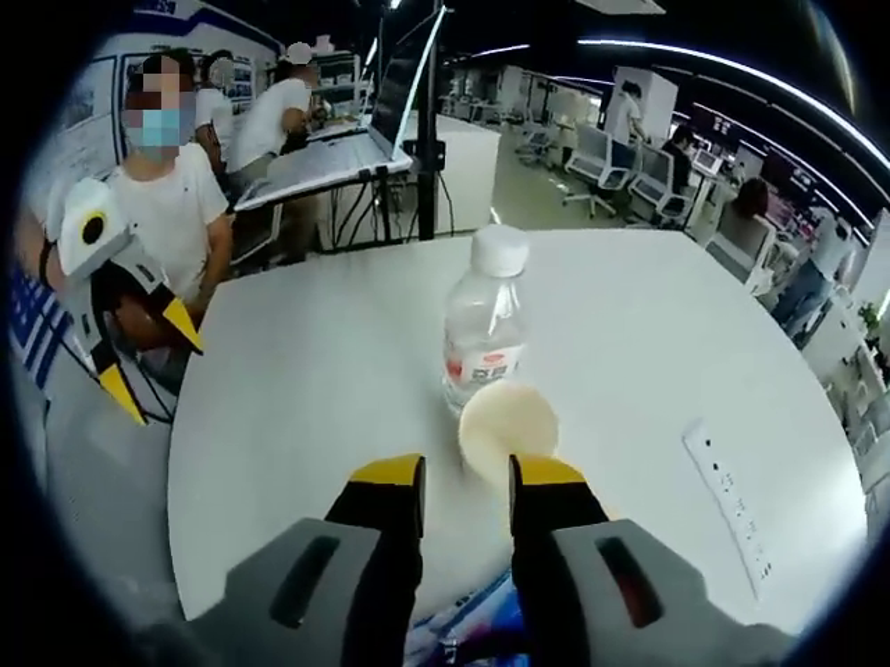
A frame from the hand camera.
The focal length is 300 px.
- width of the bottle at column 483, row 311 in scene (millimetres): 50
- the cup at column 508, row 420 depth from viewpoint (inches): 7.8
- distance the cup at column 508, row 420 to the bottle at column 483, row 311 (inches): 3.2
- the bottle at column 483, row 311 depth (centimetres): 17.3
